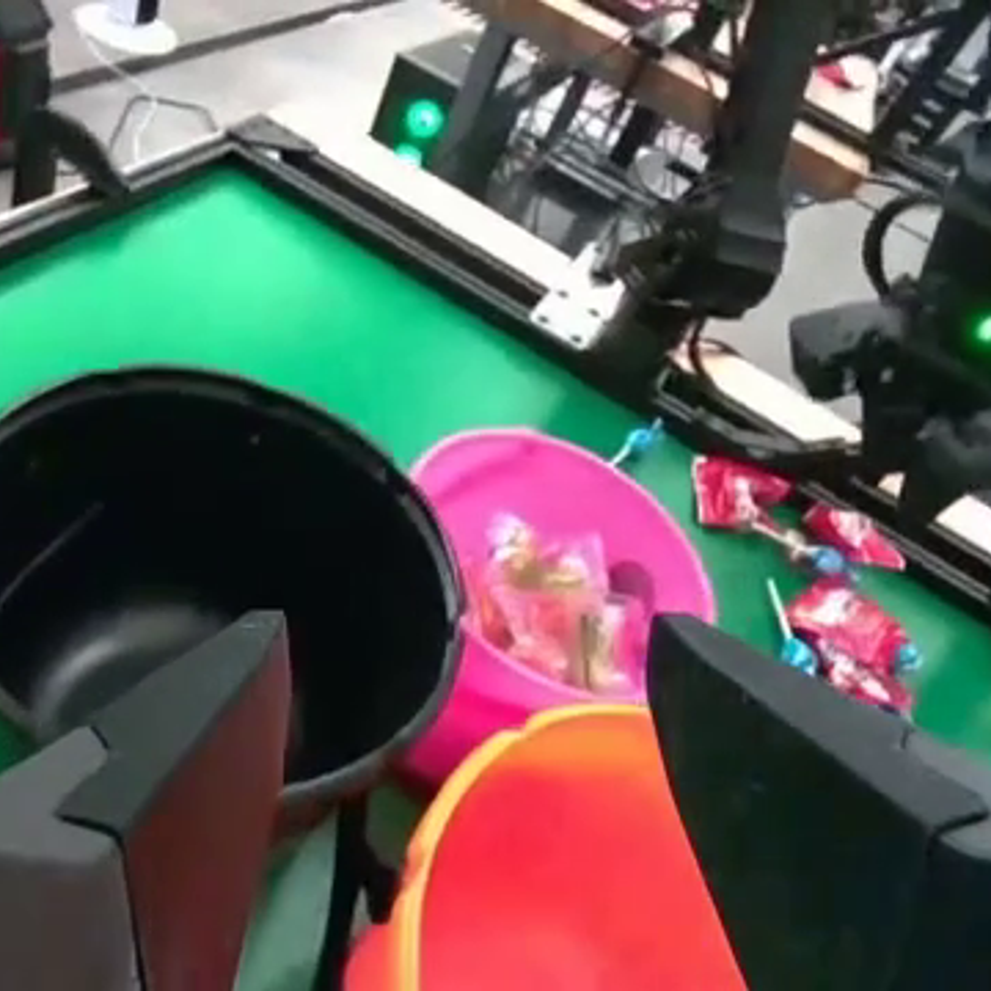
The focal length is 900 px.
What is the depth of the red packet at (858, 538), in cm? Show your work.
Real size ≈ 8.0 cm
Edges: (812, 509), (905, 568)
Size in pixels = sqrt((905 - 812)^2 + (568 - 509)^2) = 110 px
Depth = focal length * real size / size in pixels = 900 * 8.0 / 110 = 65.5 cm
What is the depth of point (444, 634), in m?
0.30
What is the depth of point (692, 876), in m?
0.33
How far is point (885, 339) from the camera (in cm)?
45.8
